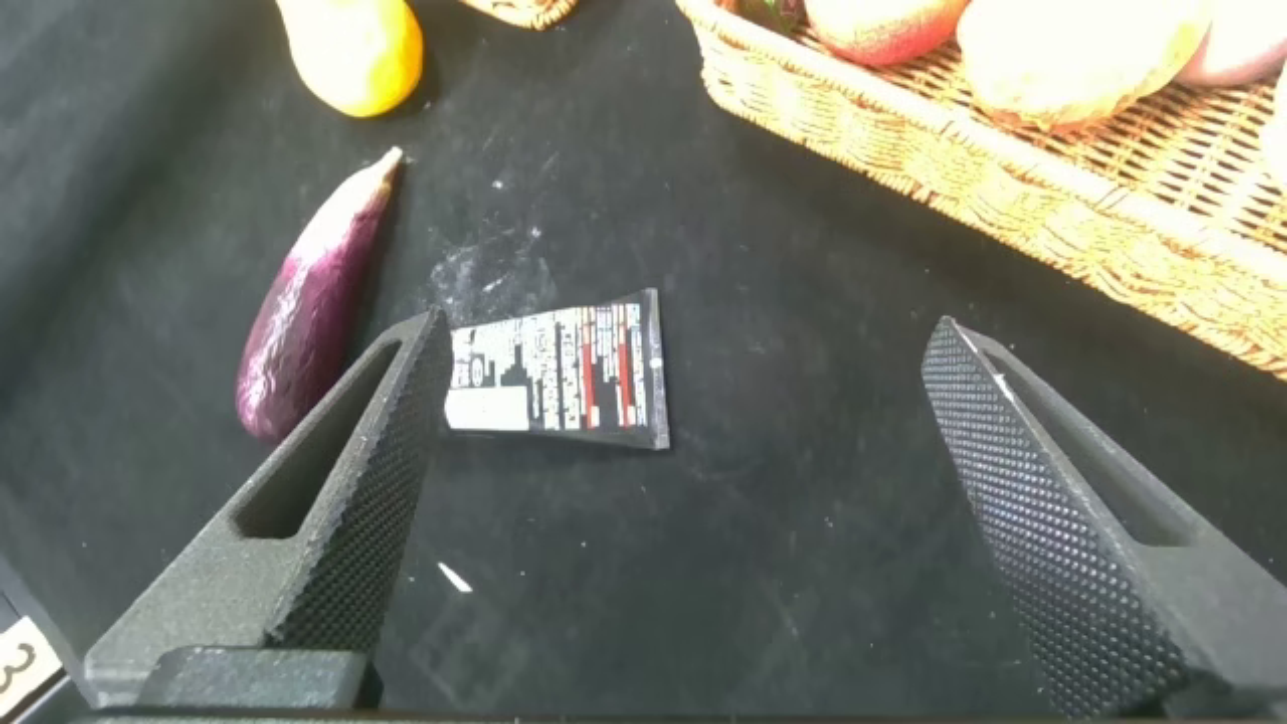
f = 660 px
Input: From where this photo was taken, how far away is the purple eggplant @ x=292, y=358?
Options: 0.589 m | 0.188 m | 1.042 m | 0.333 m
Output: 0.333 m
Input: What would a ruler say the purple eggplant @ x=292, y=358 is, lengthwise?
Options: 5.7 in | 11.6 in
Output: 5.7 in
